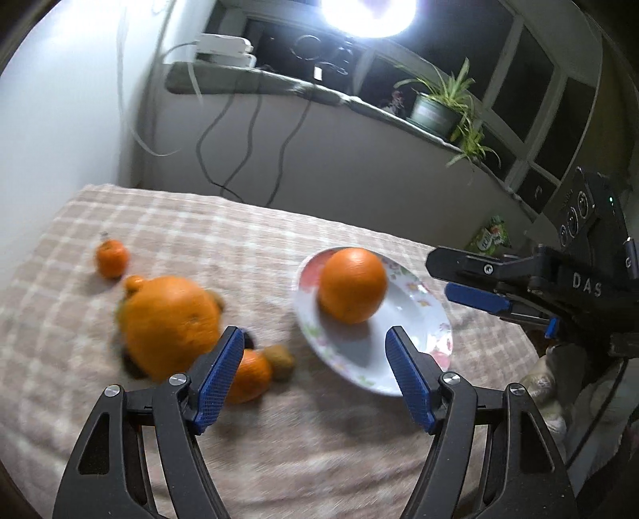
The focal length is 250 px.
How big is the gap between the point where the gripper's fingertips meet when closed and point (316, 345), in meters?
0.05

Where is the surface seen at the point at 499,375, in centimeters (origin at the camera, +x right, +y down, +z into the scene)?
(25.7, 15.4, 24.4)

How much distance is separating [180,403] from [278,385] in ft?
0.39

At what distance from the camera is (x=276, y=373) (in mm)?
168

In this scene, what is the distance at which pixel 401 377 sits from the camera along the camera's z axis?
9.1 centimetres

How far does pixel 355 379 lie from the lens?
0.538ft

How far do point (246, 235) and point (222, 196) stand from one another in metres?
0.35

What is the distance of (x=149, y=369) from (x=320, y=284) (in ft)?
0.51

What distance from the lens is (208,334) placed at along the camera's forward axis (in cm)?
14.3

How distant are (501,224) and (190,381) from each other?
1049 millimetres

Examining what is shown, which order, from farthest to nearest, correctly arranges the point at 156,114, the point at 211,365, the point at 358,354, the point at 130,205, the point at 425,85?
the point at 425,85 > the point at 156,114 > the point at 130,205 > the point at 358,354 > the point at 211,365

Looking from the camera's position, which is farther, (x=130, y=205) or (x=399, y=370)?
(x=130, y=205)

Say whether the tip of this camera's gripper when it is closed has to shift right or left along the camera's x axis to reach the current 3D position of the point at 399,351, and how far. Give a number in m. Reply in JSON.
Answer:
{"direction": "right", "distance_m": 0.036}

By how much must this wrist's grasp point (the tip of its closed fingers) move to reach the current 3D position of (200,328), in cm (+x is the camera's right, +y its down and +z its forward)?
(-7.2, 0.5, 0.8)

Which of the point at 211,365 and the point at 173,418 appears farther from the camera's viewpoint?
the point at 211,365

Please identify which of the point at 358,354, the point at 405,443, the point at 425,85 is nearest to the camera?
the point at 405,443

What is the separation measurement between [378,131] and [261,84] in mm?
304

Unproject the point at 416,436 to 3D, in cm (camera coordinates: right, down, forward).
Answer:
(8.8, 14.9, 16.3)

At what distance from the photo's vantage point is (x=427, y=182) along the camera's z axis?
65.8 cm

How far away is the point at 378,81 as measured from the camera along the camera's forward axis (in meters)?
1.01

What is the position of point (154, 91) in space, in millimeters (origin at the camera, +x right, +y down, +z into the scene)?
(-369, -401, 365)

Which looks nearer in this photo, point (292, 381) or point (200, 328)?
point (200, 328)

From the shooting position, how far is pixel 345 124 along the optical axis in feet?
1.69

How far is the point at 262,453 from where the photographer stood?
127mm

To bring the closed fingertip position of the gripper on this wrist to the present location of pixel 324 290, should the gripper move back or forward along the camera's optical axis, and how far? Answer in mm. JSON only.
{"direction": "forward", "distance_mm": 79}

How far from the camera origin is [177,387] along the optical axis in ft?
0.22

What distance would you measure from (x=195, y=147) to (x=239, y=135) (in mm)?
110
